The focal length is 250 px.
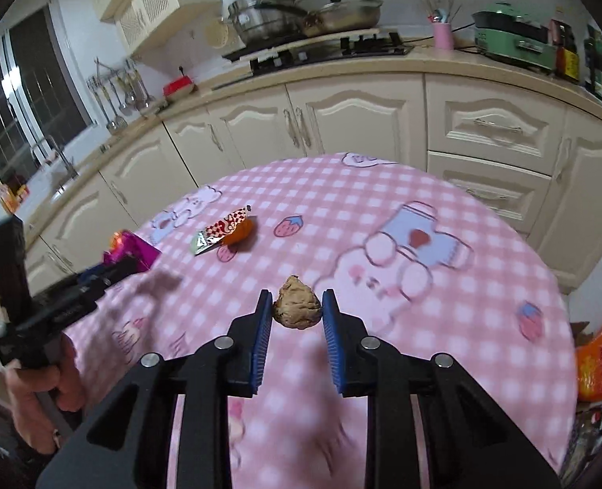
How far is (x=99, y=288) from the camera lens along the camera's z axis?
0.15m

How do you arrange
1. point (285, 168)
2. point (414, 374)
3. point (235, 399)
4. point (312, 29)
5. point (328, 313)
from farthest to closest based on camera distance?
1. point (312, 29)
2. point (285, 168)
3. point (235, 399)
4. point (328, 313)
5. point (414, 374)

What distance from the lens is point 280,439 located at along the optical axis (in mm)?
114

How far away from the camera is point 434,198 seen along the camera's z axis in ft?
0.70

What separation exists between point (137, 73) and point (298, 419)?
206.2 cm

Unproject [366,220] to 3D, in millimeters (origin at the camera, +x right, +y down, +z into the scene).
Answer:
(60, -22, 219)

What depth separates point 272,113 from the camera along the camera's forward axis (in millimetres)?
727

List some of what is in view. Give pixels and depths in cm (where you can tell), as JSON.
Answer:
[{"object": "round table", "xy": [474, 308], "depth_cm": 13.4}, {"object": "orange wrapper", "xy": [226, 233], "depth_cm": 24.4}, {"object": "orange bag", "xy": [595, 364]}]

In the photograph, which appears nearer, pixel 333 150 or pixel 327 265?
pixel 327 265

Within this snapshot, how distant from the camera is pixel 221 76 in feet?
4.17

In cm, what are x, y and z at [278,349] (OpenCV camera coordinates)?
(-1.5, 7.3, 15.9)

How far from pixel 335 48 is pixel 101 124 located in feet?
5.04

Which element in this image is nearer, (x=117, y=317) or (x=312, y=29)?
(x=117, y=317)

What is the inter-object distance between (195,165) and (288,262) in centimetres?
119.8

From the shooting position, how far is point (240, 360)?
76 millimetres

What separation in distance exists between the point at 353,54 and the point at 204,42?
3.929 feet

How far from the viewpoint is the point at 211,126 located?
89.7cm

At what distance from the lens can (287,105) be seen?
2.224 ft
